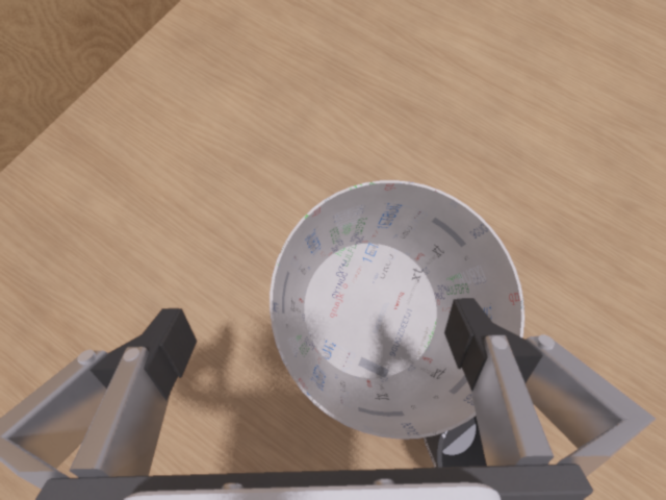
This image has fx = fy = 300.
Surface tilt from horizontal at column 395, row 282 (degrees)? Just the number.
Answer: 0
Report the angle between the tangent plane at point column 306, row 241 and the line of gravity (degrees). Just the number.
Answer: 3
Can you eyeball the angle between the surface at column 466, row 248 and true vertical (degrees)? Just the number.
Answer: 3
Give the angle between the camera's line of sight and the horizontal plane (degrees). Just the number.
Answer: 76
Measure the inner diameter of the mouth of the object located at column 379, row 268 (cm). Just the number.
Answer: 12.5
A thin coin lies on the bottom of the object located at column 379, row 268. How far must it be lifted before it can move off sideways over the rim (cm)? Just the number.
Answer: 9.9
